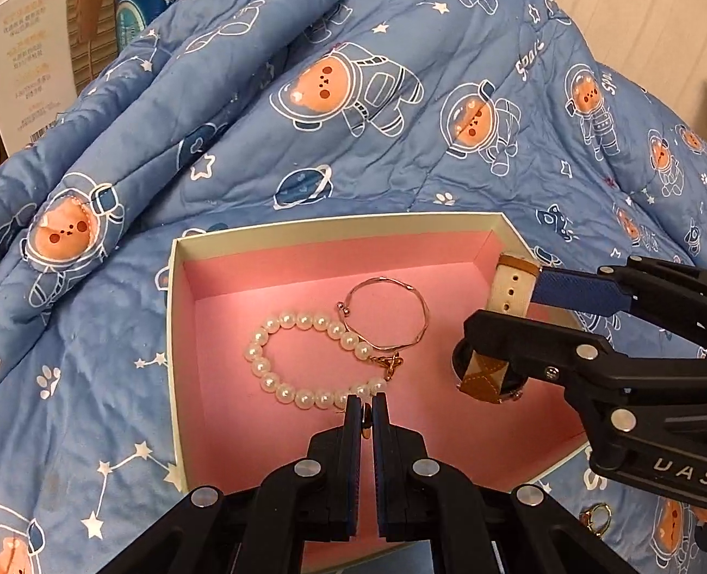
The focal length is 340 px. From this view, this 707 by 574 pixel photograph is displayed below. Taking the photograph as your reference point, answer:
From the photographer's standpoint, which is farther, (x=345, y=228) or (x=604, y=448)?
(x=345, y=228)

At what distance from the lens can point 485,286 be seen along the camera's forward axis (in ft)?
0.740

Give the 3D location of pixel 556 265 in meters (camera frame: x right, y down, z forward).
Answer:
(0.179, -0.023, 0.256)

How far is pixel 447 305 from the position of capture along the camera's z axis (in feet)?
0.683

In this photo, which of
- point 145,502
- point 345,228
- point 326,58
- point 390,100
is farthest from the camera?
point 390,100

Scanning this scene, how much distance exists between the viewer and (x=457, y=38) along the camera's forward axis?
0.696 ft

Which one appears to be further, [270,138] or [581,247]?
[581,247]

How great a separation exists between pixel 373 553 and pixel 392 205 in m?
0.236

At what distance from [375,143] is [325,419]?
208 millimetres

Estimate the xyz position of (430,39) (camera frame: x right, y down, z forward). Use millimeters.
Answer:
(57, -197, 205)

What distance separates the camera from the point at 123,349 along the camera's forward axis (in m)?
0.145

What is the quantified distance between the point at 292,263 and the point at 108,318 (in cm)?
11.5

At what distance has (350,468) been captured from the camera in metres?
0.077

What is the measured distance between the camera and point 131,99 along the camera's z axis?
19.4 centimetres

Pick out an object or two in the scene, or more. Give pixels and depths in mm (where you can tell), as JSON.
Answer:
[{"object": "pearl bracelet", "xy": [309, 359]}, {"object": "open box", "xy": [173, 331], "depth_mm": 117}, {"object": "blue quilt", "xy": [369, 114], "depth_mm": 231}, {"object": "thin bangle", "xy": [385, 312]}]

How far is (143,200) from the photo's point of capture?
18.0cm

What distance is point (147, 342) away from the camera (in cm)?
15.3

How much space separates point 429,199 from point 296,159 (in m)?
0.117
